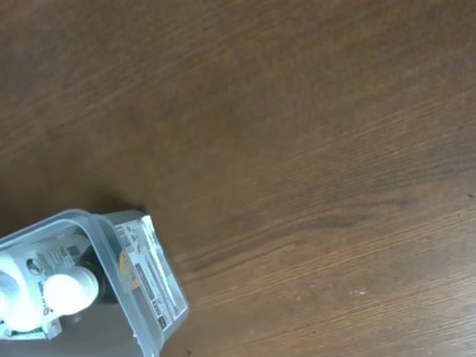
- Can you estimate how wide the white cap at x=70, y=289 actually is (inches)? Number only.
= 1.4
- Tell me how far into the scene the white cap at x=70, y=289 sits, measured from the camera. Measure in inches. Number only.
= 11.2
